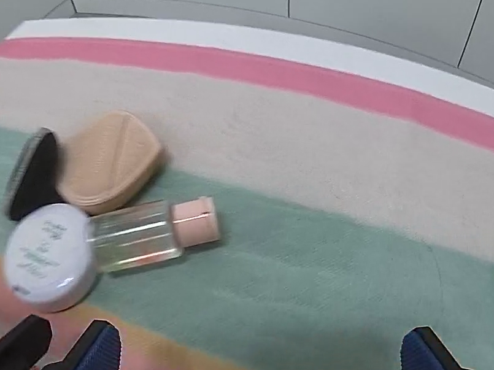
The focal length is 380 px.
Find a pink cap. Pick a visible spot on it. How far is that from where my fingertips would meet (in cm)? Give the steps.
Where the fingertips would meet: at (259, 327), depth: about 12.9 cm
Pink cap: at (195, 219), depth: about 16.2 cm
Forward = object depth - fingertip depth = 16.2 - 12.9 = 3.3 cm
Right of the fingertips: about -2.7 cm
Down from the fingertips: about -3.8 cm
Total distance = sqrt(forward^2 + right^2 + down^2) = sqrt(3.3^2 + (-2.7)^2 + (-3.8)^2) = 5.7 cm
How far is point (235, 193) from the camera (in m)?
0.194
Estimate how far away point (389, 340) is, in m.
0.153
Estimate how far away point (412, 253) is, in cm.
17.2
